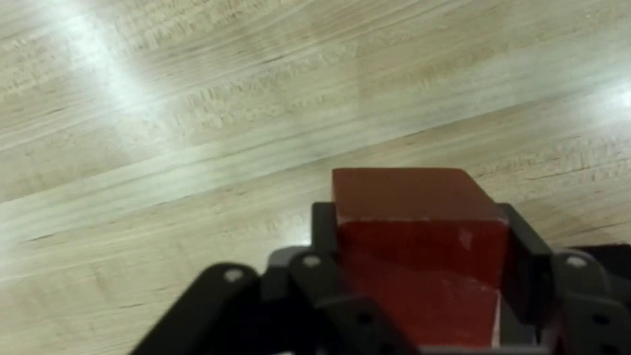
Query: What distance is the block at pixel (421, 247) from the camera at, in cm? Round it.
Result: It's roughly 14 centimeters from the lens.
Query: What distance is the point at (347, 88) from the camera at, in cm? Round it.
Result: It's roughly 24 centimeters from the lens.
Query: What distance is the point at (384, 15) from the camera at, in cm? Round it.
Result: It's roughly 23 centimeters from the lens.
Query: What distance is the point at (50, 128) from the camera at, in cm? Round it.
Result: It's roughly 27 centimeters from the lens.
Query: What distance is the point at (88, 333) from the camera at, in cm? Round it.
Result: It's roughly 32 centimeters from the lens.
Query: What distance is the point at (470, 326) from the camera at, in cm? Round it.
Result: It's roughly 15 centimeters from the lens.
